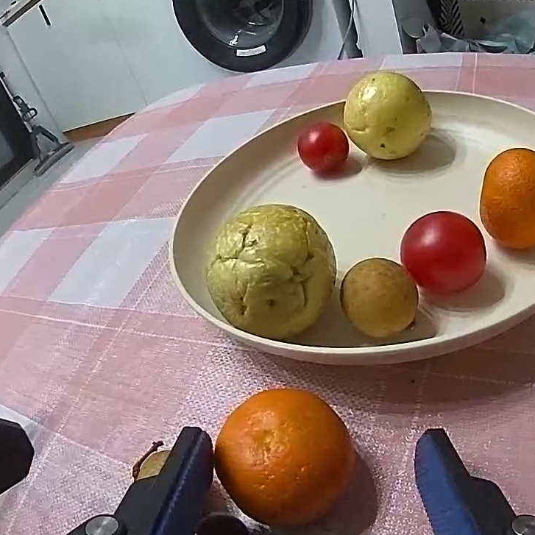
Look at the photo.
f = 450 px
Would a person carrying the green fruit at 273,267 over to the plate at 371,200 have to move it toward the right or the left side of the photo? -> right
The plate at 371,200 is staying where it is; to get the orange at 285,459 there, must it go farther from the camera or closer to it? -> farther
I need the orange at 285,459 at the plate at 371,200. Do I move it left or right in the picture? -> right
